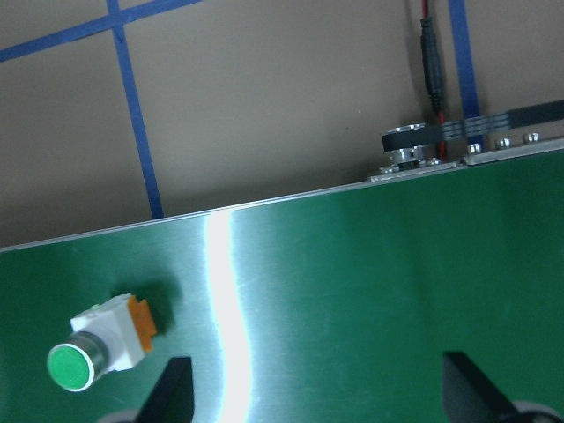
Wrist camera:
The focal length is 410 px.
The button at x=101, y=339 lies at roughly 24.1 centimetres from the camera.
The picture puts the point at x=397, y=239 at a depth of 23.0 centimetres.
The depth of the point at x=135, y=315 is 25.7 centimetres.
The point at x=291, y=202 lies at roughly 23.8 centimetres from the camera.
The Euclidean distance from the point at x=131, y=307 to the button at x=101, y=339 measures 2.5 centimetres.
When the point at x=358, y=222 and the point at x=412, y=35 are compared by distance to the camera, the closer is the point at x=358, y=222.
